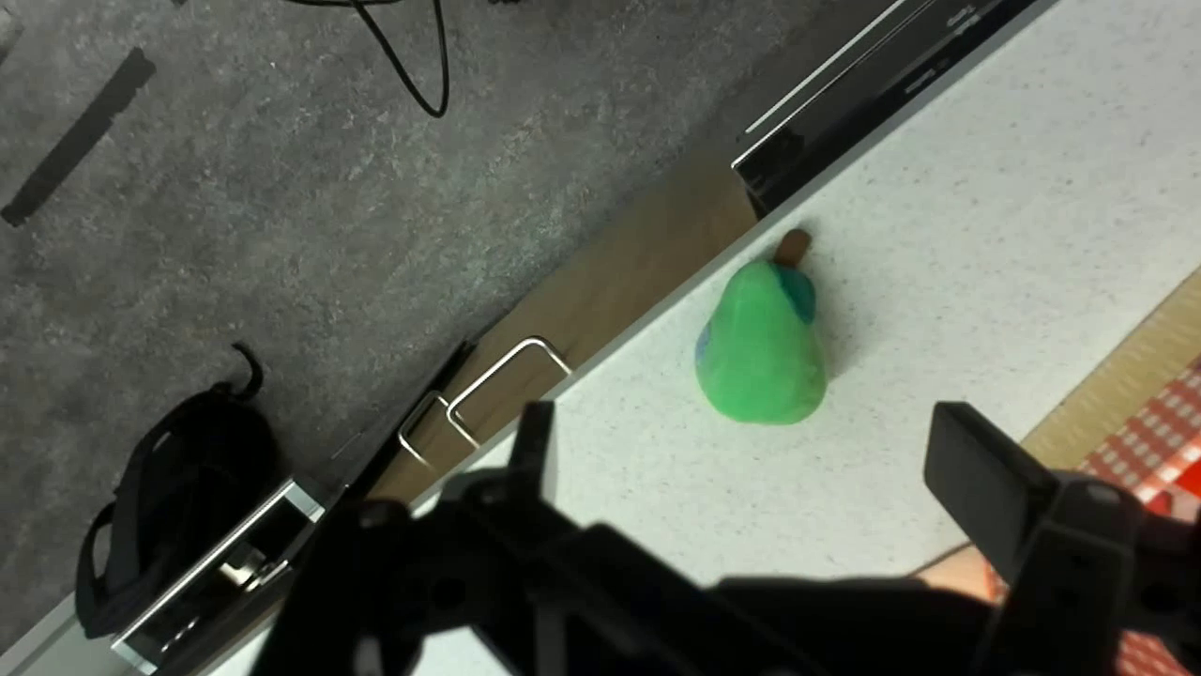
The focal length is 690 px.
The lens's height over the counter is thirteen inches.
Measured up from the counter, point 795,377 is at two inches.
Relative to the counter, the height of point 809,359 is two inches.
